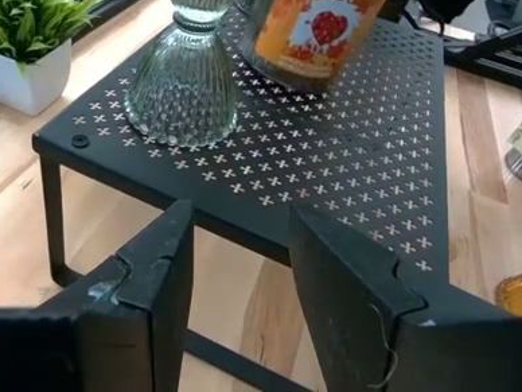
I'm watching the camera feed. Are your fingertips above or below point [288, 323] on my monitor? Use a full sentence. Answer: The fingertips appear above point [288, 323] in the image.
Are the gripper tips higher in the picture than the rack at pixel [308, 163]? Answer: No.
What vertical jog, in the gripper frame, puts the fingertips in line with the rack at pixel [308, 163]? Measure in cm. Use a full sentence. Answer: The up/down move of the end effector in its own frame that lines it up with the rack at pixel [308, 163] is 3.5 centimeters down.
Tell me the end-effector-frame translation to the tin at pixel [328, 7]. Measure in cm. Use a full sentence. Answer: The arm brings its fingertips to the tin at pixel [328, 7] by translating the gripper 6.4 centimeters to the right, 4.9 centimeters up and 17.8 centimeters forward.
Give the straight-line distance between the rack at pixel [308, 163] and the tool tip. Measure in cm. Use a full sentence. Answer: Measured from the fingertips, the rack at pixel [308, 163] is 15.0 centimeters away.
